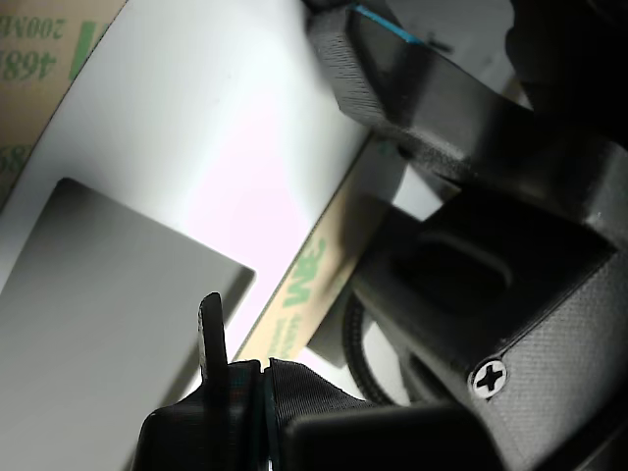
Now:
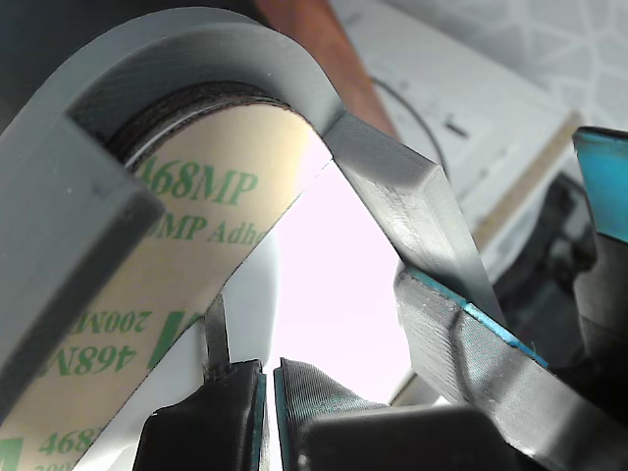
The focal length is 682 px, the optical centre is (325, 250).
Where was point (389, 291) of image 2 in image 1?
[302, 38]
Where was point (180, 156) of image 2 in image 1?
out of view
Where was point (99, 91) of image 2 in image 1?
out of view
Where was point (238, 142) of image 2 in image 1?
out of view
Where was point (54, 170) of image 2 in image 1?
out of view
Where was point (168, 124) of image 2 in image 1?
out of view
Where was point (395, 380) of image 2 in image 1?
[340, 149]
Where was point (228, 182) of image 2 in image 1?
out of view
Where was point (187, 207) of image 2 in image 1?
out of view
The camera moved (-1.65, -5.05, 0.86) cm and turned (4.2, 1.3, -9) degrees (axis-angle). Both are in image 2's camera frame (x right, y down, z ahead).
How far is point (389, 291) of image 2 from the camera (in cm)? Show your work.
Match in image 1: (302, 38)
Lens distortion: too large to triangulate
Depth ≈ 15.5 cm
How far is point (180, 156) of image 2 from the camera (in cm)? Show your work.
Match in image 1: out of view, so can't triangulate
Depth ≈ 8.8 cm
